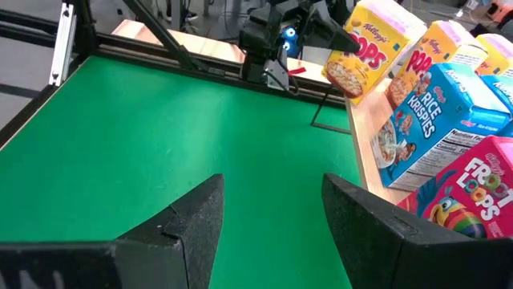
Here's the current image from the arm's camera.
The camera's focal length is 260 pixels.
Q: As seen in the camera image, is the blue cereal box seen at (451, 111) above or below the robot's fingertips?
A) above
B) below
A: A
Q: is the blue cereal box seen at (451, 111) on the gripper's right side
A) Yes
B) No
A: A
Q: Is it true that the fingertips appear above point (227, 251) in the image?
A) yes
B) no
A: A
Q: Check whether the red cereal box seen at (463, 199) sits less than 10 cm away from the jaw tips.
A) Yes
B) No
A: B
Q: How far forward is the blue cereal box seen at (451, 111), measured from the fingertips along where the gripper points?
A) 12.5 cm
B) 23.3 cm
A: A
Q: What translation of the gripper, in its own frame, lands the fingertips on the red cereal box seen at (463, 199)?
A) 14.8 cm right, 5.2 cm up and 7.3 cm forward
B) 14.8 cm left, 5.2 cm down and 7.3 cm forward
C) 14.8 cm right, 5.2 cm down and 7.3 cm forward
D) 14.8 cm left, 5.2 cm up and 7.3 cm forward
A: C
